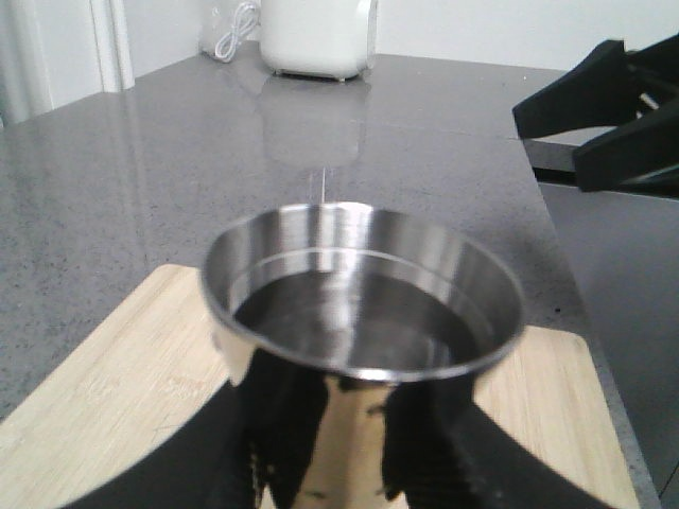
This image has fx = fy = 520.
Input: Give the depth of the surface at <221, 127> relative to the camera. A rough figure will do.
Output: ~69 centimeters
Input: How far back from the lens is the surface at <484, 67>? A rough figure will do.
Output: ~121 centimeters
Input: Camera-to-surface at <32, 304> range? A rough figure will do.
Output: ~34 centimeters
